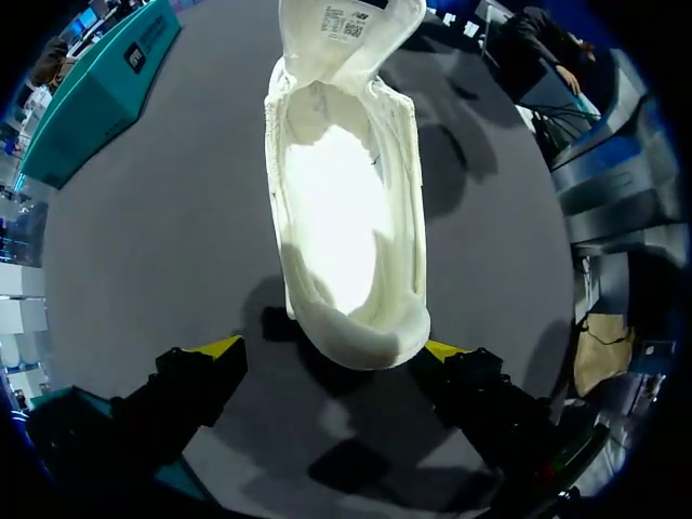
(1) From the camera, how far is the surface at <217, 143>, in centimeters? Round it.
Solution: approximately 20 cm
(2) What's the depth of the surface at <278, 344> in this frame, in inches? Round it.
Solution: approximately 7 in
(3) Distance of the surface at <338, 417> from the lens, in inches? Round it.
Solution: approximately 7 in
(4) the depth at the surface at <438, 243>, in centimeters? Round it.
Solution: approximately 20 cm
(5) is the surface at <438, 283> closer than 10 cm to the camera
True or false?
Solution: false
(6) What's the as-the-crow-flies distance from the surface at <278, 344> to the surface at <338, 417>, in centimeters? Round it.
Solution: approximately 9 cm
